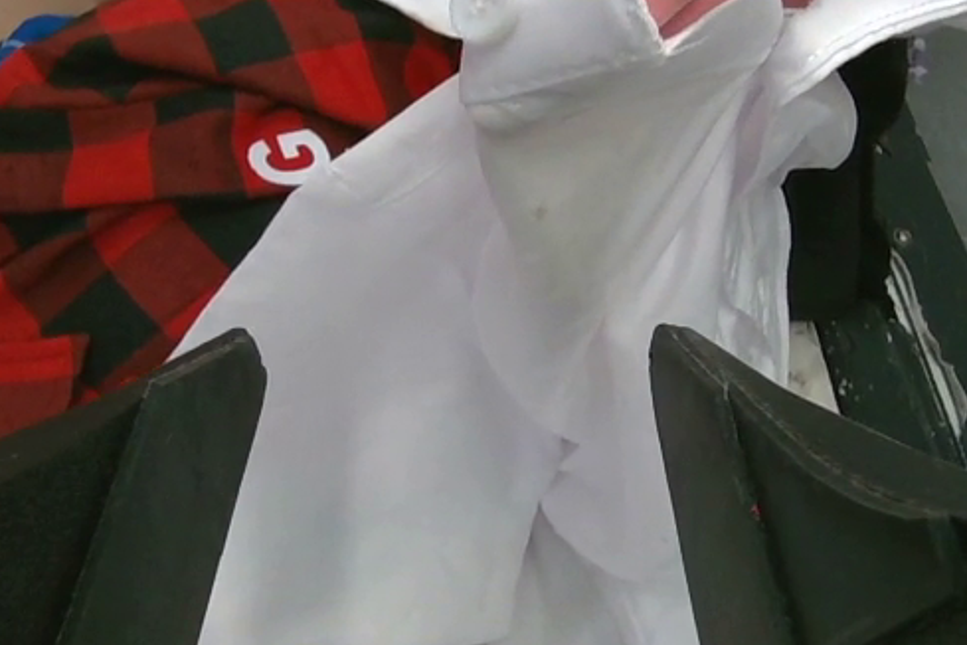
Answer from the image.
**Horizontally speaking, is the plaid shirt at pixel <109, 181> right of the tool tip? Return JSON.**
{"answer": false}

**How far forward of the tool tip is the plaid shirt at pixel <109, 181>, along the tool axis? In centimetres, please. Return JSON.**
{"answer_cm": 14}

